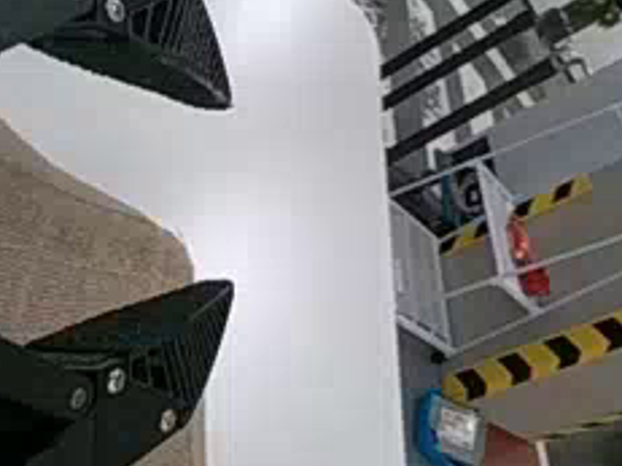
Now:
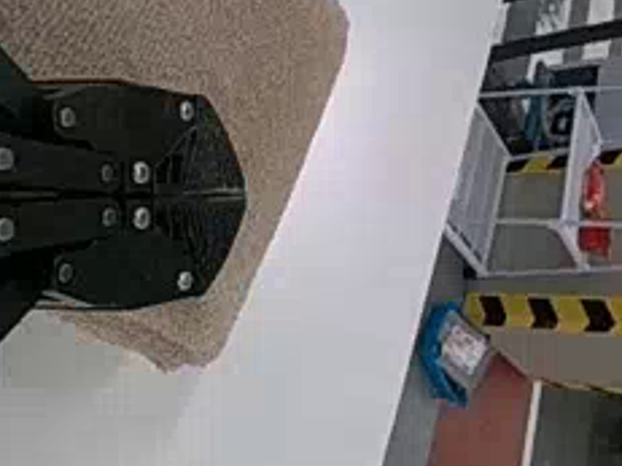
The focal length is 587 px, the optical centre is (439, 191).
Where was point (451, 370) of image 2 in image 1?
[453, 452]
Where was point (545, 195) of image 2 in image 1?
[480, 262]
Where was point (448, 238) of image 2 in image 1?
[406, 328]
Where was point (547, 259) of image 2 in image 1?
[502, 316]
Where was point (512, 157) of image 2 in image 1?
[441, 239]
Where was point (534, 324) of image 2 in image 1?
[513, 381]
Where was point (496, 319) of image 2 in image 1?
[478, 390]
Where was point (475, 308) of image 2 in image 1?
[455, 387]
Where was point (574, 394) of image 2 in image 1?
[576, 441]
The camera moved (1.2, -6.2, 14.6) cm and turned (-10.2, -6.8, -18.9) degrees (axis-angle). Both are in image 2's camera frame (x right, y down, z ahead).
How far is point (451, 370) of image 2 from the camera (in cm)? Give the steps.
In image 1: (453, 452)
Lens distortion: small
Without the rotation = (453, 452) rotated by (10.2, 6.8, 18.9) degrees = (455, 339)
Parallax in y = 339 - 370 = -31 px
Pixels from centre = 339 - 191 = 148 px
Depth = (focal length · move down - pixels from centre · move ahead) / parallax = (587 · (-6.2) - 148 · 14.6) / (-31) = (-3639.4 - 2160.8) / (-31) = -5800.2 / (-31) = 187.1 cm
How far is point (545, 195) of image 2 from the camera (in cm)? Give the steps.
In image 1: (480, 262)
Lens distortion: small
Without the rotation = (480, 262) rotated by (10.2, 6.8, 18.9) degrees = (541, 180)
Parallax in y = 180 - 195 = -15 px
Pixels from centre = 180 - 191 = -11 px
Depth = (focal length · move down - pixels from centre · move ahead) / parallax = (587 · (-6.2) - (-11) · 14.6) / (-15) = (-3639.4 - (-160.6)) / (-15) = -3478.8 / (-15) = 231.9 cm
